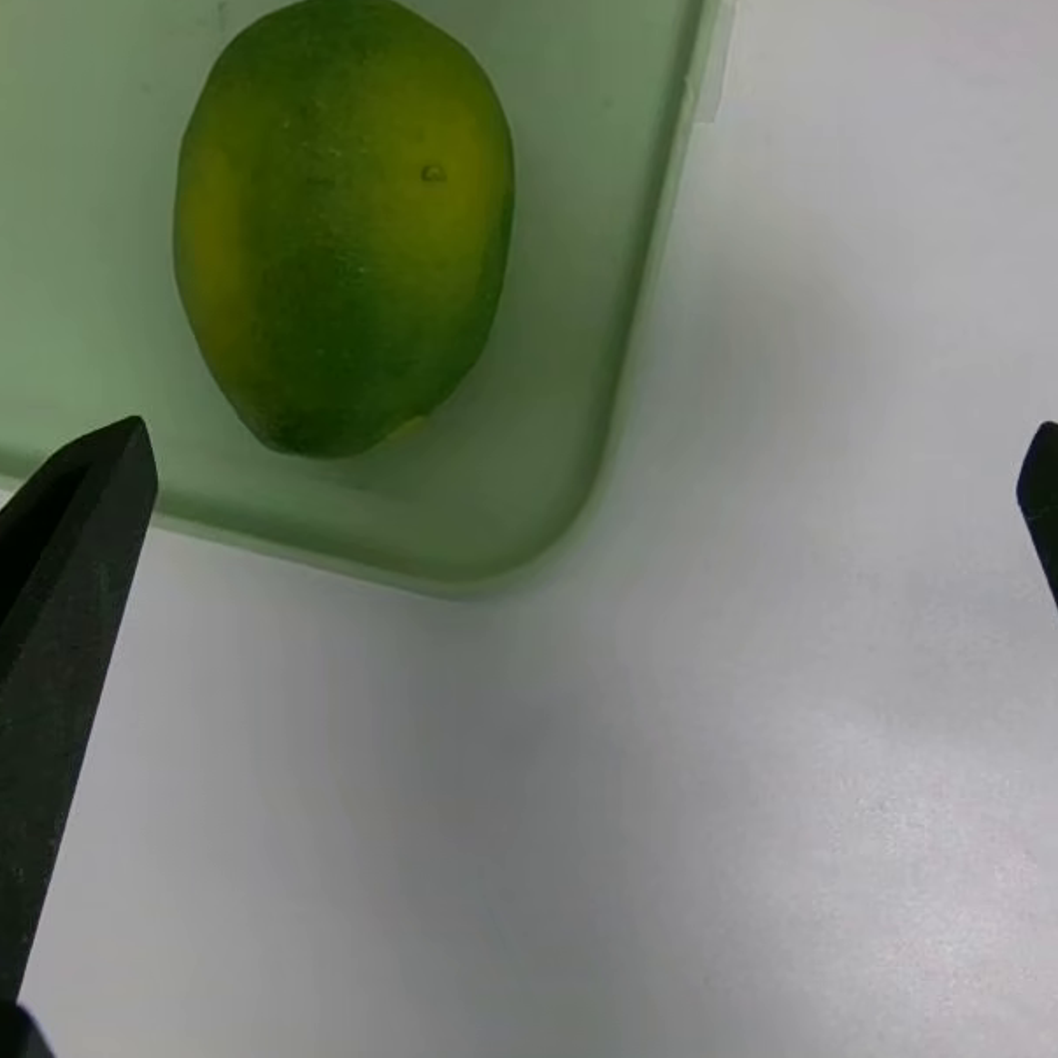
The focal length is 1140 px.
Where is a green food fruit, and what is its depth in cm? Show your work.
Pixel: (346, 150)
Edges: (177, 210), (507, 238)
Apparent size = √((507 - 177)² + (238 - 210)²) = 331 px
True size ≈ 5.8 cm
Depth = focal length × true size / apparent size = 1140 × 5.8 / 331 = 20.0 cm
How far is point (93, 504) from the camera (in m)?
0.102
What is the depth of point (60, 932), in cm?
27.2
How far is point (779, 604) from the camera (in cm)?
24.1
